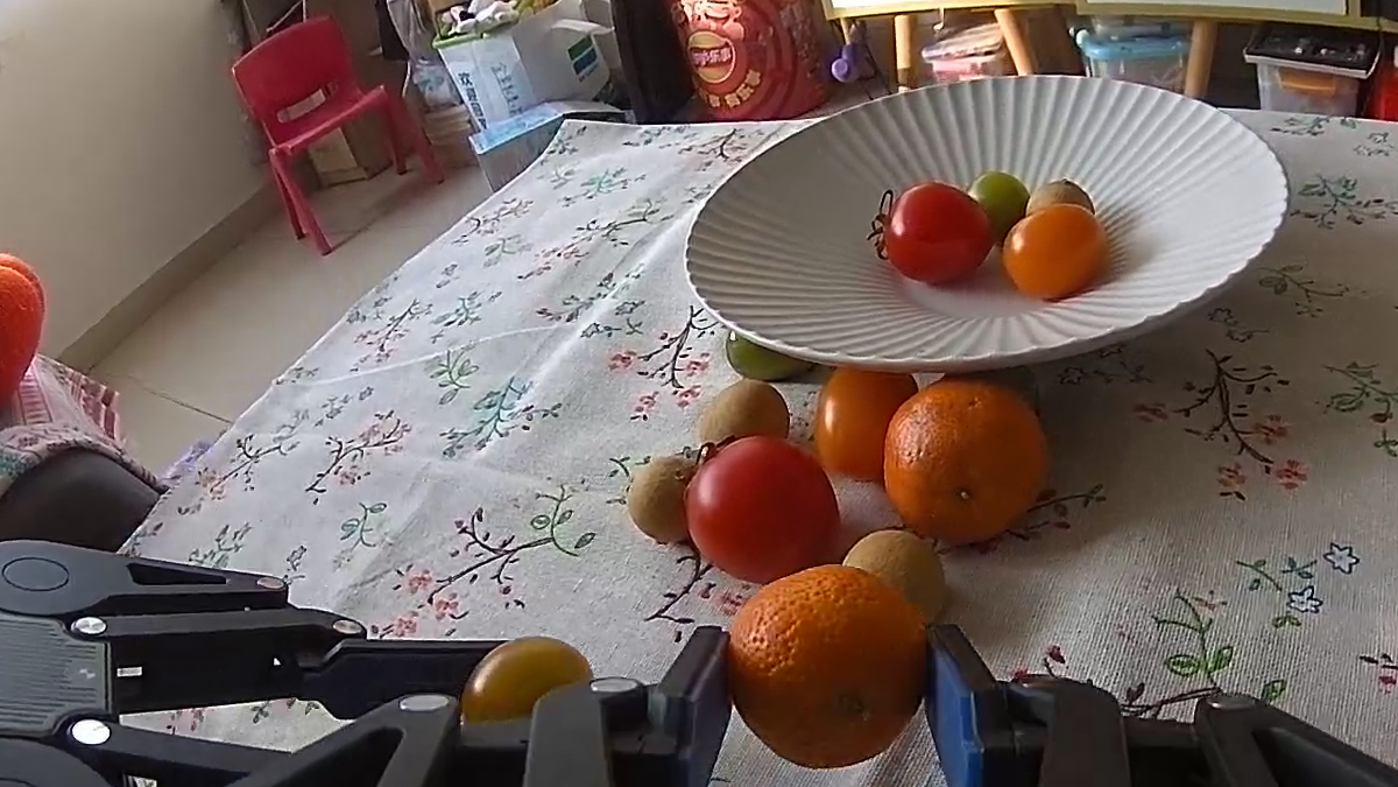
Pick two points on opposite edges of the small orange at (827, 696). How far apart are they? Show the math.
Real size ~ 3.2 cm
Opposite edges: (827, 564), (827, 768)
Apparent size = 768 - 564 = 204 px
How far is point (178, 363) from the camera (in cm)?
146.6
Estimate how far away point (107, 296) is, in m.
1.717
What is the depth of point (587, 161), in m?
0.530
